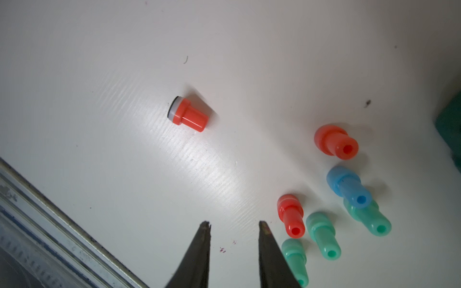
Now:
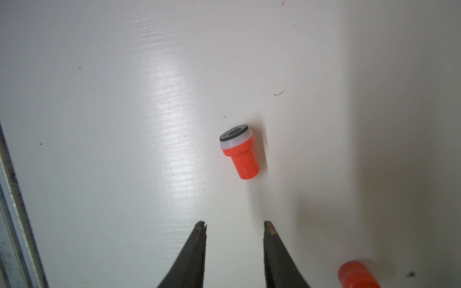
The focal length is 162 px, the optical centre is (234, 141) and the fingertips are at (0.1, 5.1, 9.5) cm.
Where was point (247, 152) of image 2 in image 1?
[188, 111]
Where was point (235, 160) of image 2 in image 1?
[186, 122]
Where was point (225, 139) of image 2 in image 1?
[168, 112]
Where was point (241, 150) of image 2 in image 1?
[182, 112]
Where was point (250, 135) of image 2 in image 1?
[182, 100]
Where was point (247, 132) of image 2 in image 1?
[178, 99]
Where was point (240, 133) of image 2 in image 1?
[173, 102]
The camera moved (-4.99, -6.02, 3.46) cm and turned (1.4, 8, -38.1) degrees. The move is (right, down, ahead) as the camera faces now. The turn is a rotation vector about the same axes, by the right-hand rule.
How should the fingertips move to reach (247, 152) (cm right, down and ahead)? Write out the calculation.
Same point in image 1: (188, 111)
Lens distortion: small
Without the rotation = (188, 111) rotated by (-1.4, -8, 38.1) degrees = (193, 84)
Parallax in y = 84 - 152 = -68 px
Pixels from centre = 84 - 141 = -57 px
Depth = (focal length * move down - pixels from centre * move ahead) / parallax = (162 * (-6.02) - (-57) * 3.46) / (-68) = (-975.24 - (-197.22)) / (-68) = -778.02 / (-68) = 11.4 cm
Right of the camera = (x - centre x) * depth / focal length = (247 - 234) * 11.4 / 162 = 0.9 cm
Down from the camera = (y - centre y) * depth / focal length = (152 - 141) * 11.4 / 162 = 0.8 cm
Offset = (right, down, depth) - fingertips = (0.9, 0.8, 11.4) - (0.1, 5.1, 9.5) = (0.8, -4.3, 1.9) cm
Would closing now pinch that exact spot? no
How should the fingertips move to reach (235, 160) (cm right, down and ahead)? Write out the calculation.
Same point in image 1: (186, 122)
Lens distortion: small
Without the rotation = (186, 122) rotated by (-1.4, -8, 38.1) degrees = (184, 91)
Parallax in y = 91 - 160 = -69 px
Pixels from centre = 91 - 141 = -50 px
Depth = (focal length * move down - pixels from centre * move ahead) / parallax = (162 * (-6.02) - (-50) * 3.46) / (-69) = (-975.24 - (-173)) / (-69) = -802.24 / (-69) = 11.6 cm
Right of the camera = (x - centre x) * depth / focal length = (235 - 234) * 11.6 / 162 = 0.1 cm
Down from the camera = (y - centre y) * depth / focal length = (160 - 141) * 11.6 / 162 = 1.4 cm
Offset = (right, down, depth) - fingertips = (0.1, 1.4, 11.6) - (0.1, 5.1, 9.5) = (0.0, -3.7, 2.1) cm
Would closing now pinch that exact spot? no
